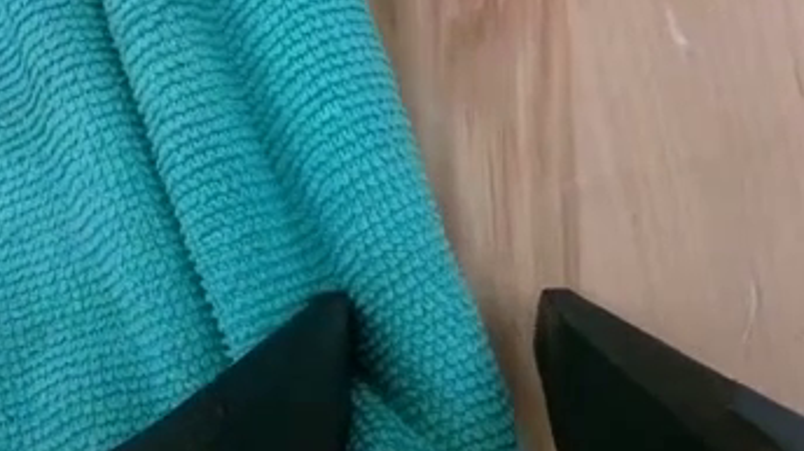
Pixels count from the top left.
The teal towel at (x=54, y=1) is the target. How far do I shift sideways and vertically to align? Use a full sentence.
You point straight at the teal towel after moving 6.3 cm left and 4.3 cm up.
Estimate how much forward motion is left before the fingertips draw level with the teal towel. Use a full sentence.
Looking down the gripper's axis, the fingertips are behind the teal towel by 3.1 cm.
